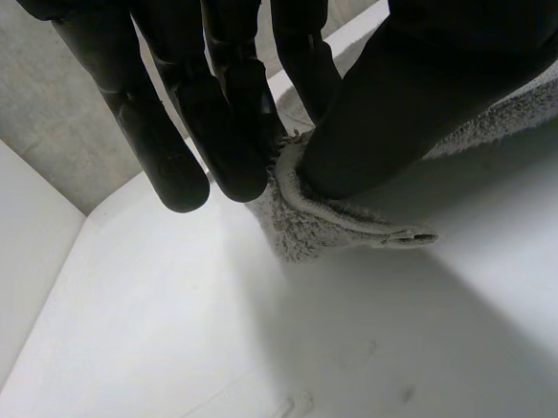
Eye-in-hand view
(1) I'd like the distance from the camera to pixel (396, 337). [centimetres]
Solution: 14.6
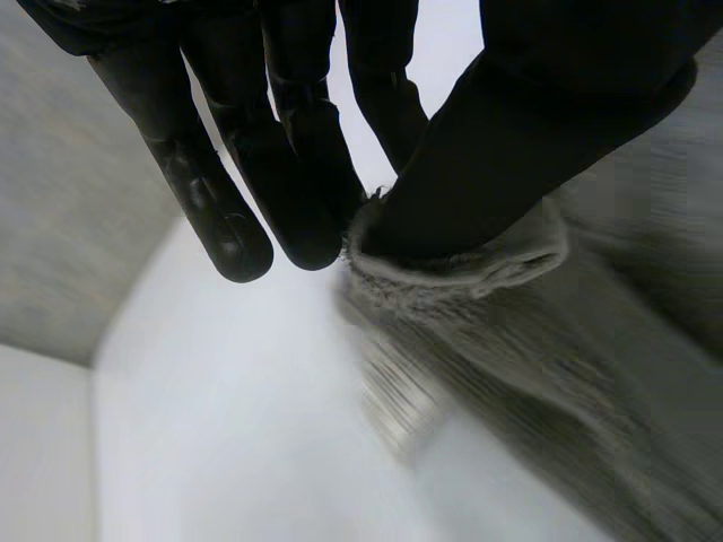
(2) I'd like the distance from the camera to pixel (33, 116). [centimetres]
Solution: 50.6
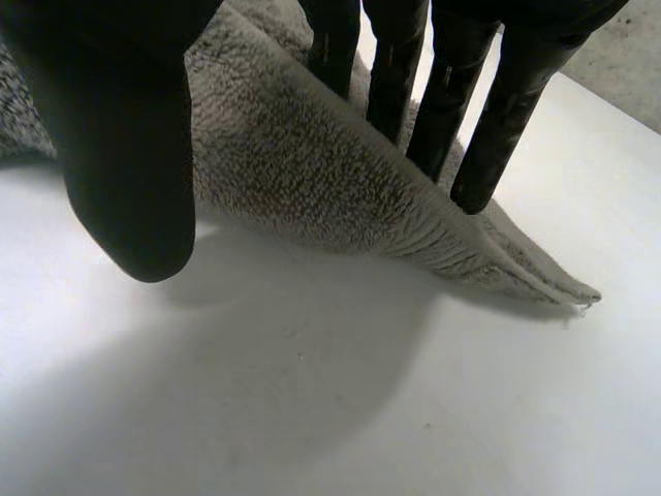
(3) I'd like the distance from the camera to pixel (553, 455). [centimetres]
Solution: 22.9
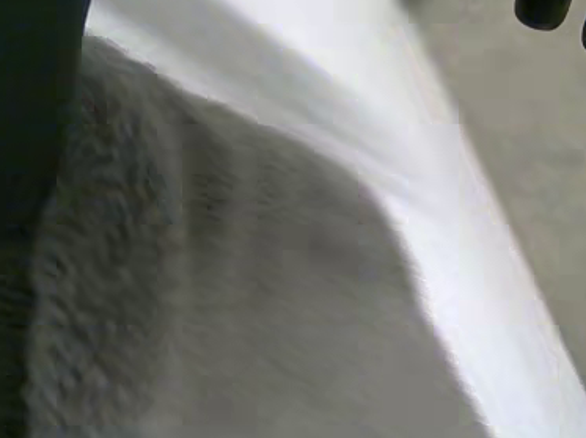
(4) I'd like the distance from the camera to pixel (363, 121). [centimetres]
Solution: 50.8
